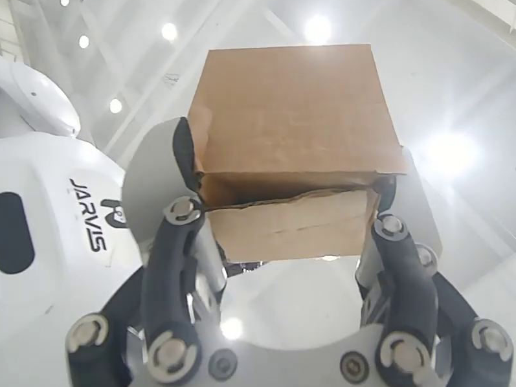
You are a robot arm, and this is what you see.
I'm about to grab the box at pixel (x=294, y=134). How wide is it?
around 72 mm
